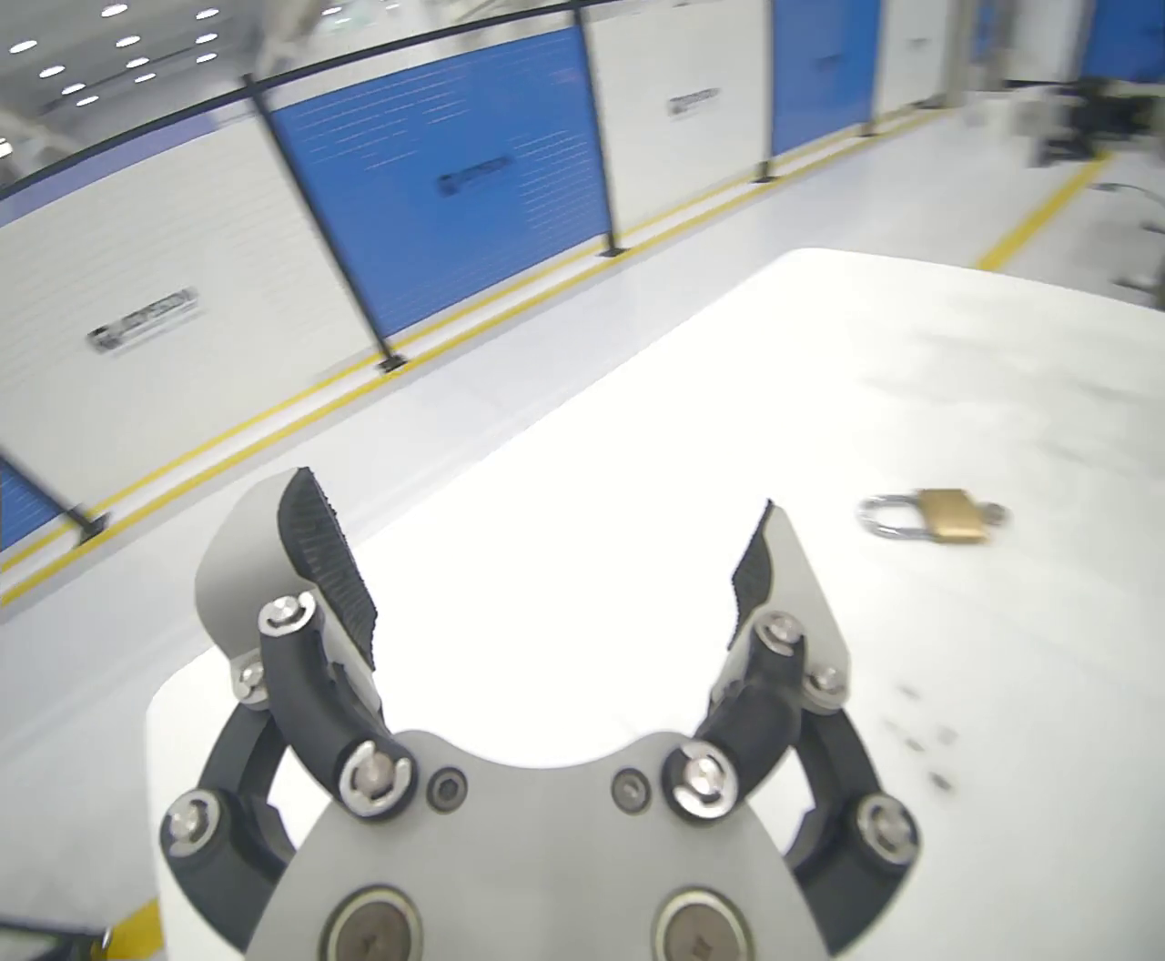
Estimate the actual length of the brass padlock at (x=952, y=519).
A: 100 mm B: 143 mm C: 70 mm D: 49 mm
A
